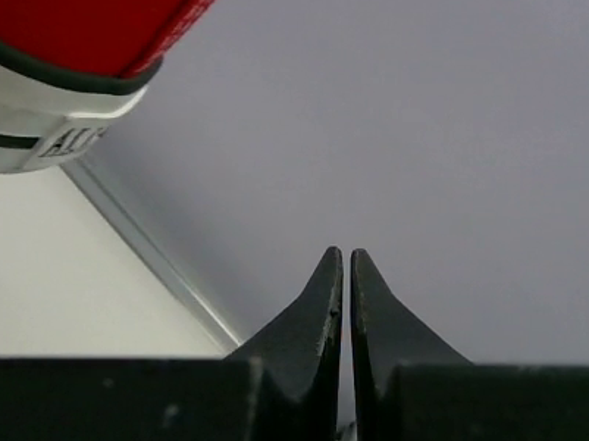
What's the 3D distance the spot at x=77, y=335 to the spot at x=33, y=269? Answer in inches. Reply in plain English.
Between the spot at x=77, y=335 and the spot at x=33, y=269, the distance is 3.1 in.
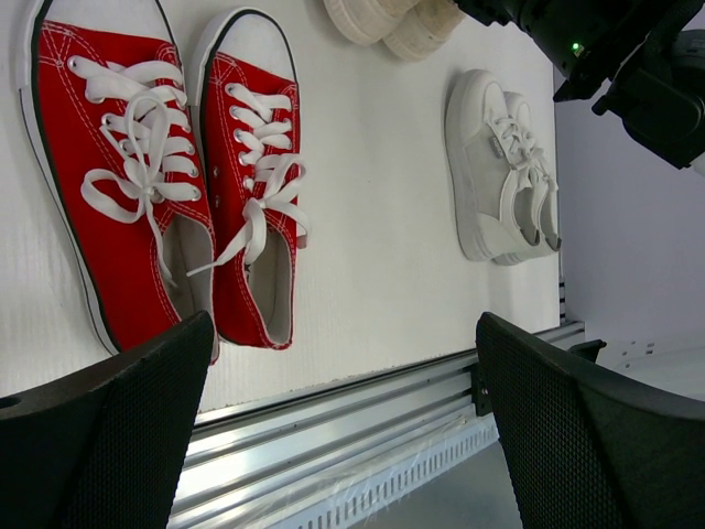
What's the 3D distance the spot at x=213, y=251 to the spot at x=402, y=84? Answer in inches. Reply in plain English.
Between the spot at x=213, y=251 and the spot at x=402, y=84, the distance is 13.1 in.
